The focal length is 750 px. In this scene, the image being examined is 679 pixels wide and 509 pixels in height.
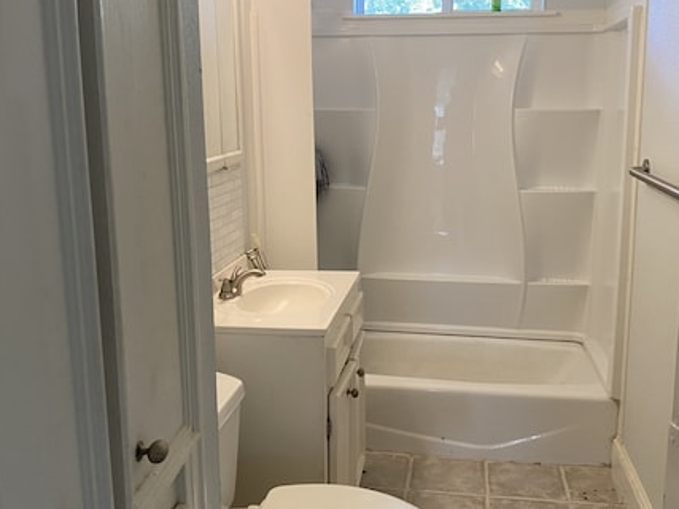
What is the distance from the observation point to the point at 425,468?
9.69 feet

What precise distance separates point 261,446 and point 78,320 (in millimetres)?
1552

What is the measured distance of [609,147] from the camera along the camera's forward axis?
3.23 meters

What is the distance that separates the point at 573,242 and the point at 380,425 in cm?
135

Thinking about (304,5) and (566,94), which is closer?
(304,5)

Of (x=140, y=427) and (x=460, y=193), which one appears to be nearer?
(x=140, y=427)

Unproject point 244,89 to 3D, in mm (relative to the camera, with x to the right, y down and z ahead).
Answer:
(-361, -623, 2834)

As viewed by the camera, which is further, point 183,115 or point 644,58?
point 644,58

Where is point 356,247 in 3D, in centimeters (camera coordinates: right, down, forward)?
(9, -4, 386)

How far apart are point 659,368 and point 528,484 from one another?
2.55 ft

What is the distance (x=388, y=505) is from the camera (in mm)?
1802

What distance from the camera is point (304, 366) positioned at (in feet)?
6.92

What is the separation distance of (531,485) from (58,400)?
8.06ft

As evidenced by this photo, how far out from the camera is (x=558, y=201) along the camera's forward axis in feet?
11.9

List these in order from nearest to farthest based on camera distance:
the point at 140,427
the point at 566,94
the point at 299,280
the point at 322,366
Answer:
the point at 140,427, the point at 322,366, the point at 299,280, the point at 566,94

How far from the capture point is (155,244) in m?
0.93

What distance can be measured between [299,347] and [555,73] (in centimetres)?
216

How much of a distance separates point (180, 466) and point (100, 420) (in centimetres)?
30

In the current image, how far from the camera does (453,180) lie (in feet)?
12.1

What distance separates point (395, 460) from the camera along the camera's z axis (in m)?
3.01

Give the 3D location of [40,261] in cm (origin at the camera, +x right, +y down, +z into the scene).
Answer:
(-26, 1, 65)

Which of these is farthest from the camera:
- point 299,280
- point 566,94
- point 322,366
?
point 566,94

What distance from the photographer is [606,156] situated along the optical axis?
3.29 metres
